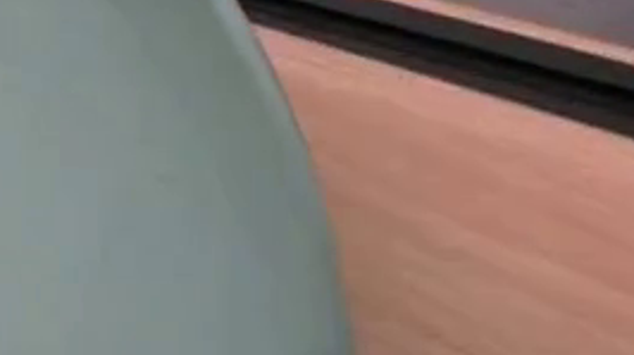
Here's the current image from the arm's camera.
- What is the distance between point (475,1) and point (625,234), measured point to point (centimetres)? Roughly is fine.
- around 100 centimetres
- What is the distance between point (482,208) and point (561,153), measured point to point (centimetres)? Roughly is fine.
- around 2 centimetres
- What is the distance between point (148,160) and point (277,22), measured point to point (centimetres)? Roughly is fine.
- around 8 centimetres
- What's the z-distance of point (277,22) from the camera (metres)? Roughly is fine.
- around 0.20 metres
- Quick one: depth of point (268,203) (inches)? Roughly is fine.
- around 4 inches
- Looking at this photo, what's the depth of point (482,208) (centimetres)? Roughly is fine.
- around 16 centimetres
